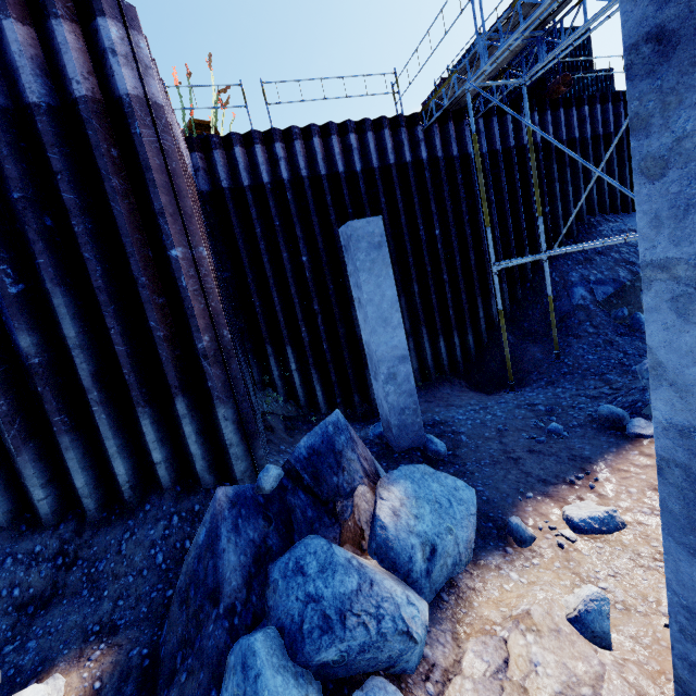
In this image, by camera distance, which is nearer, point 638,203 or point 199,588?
point 638,203

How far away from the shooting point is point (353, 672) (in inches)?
103

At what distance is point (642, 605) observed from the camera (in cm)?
317

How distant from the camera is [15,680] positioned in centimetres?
355

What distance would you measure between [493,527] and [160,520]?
177 inches

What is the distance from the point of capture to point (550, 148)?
1092 centimetres

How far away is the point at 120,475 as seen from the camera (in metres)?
4.90

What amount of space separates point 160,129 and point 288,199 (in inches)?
172

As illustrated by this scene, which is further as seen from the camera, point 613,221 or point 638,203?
point 613,221

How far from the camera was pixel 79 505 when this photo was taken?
4.87 metres

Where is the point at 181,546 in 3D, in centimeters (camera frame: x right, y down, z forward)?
(-224, 266, 466)

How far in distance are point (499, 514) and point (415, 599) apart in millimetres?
2330

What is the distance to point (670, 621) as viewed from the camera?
6.85 ft

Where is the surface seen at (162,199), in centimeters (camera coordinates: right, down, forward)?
(-250, -200, 470)

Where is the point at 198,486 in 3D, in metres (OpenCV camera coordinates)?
(-2.25, 2.09, 5.25)

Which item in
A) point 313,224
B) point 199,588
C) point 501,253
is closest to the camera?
point 199,588

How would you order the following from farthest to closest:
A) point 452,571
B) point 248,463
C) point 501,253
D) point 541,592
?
point 501,253 → point 248,463 → point 452,571 → point 541,592

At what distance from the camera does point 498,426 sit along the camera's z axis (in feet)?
22.4

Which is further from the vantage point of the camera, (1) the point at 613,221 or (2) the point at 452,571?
(1) the point at 613,221

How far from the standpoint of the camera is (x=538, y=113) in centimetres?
1081

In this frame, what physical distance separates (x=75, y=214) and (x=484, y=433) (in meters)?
7.47

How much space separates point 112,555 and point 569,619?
5.20 metres

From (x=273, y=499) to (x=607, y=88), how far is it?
21.8 metres
